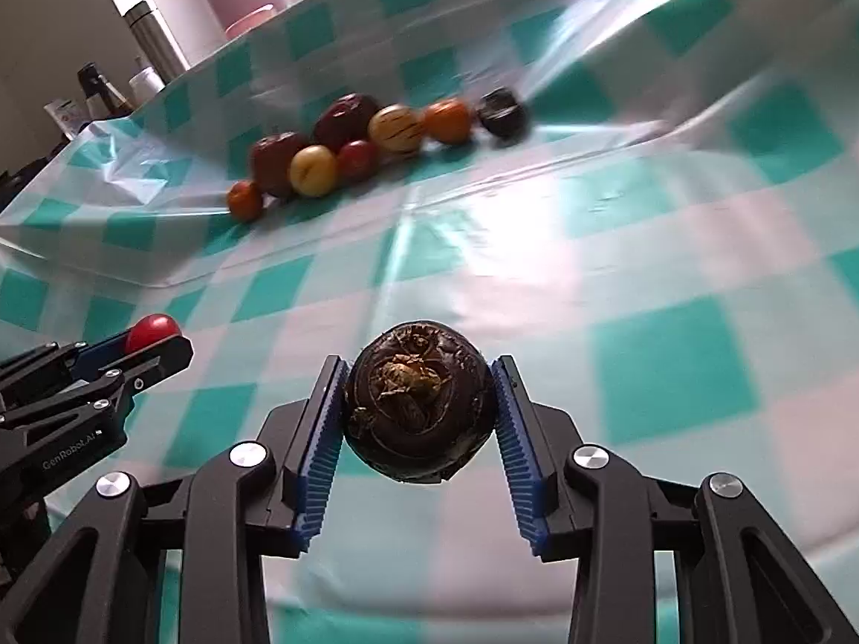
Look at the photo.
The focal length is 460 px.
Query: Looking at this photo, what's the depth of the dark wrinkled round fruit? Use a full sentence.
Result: The depth of the dark wrinkled round fruit is 10 centimetres.
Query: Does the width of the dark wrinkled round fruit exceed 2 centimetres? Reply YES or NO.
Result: YES
